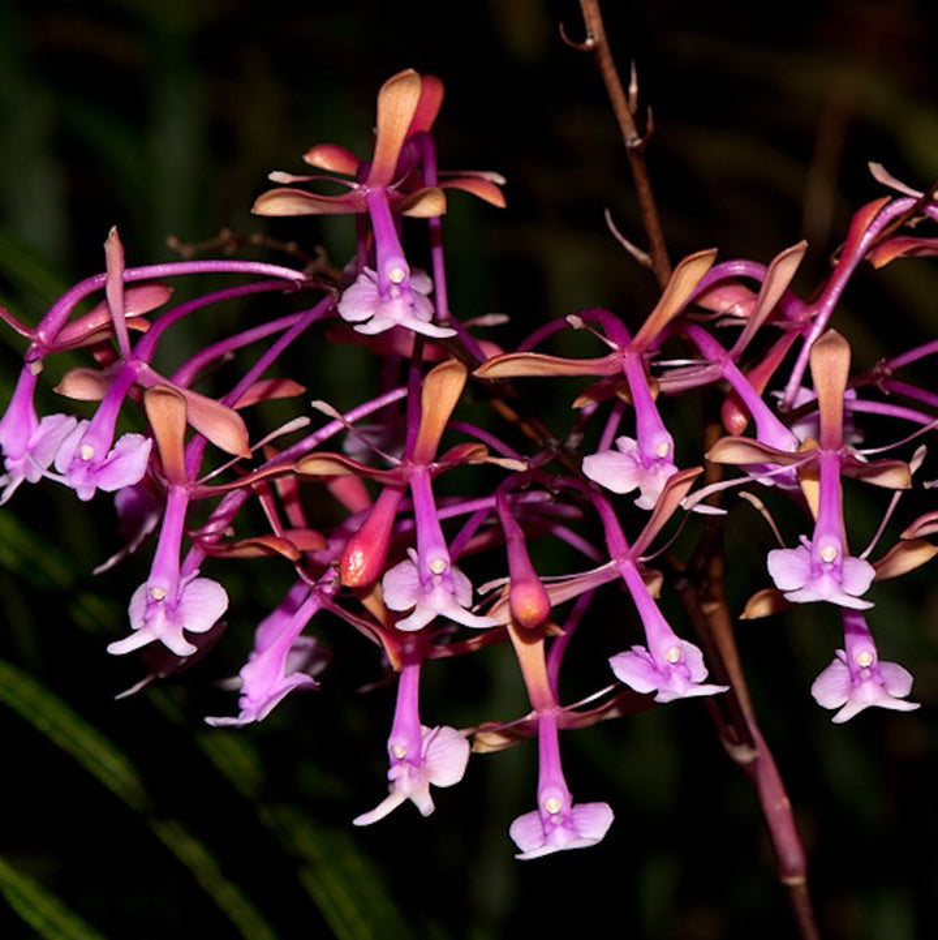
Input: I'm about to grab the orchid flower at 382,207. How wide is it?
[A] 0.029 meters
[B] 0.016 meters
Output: A
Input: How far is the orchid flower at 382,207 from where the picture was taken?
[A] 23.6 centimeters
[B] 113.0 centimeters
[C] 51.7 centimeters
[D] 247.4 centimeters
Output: A
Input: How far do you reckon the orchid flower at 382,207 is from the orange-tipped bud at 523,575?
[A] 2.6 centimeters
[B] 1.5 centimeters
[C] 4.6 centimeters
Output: C
